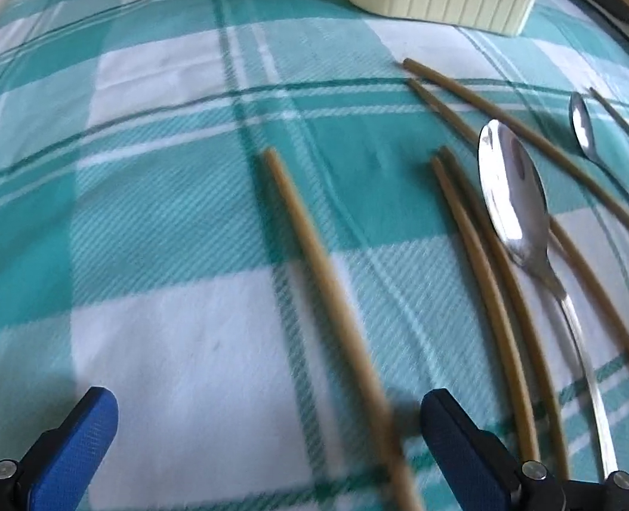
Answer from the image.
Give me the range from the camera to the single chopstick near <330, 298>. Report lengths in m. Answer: ~0.125 m
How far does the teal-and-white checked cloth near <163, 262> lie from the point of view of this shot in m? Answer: ~0.127 m
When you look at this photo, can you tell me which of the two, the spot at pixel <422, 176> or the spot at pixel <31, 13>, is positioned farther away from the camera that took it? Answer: The spot at pixel <31, 13>
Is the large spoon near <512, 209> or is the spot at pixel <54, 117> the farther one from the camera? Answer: The spot at pixel <54, 117>
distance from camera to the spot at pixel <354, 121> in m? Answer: ~0.166 m
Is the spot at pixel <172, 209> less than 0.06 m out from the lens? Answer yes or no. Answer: No
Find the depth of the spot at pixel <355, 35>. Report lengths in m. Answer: ~0.204 m
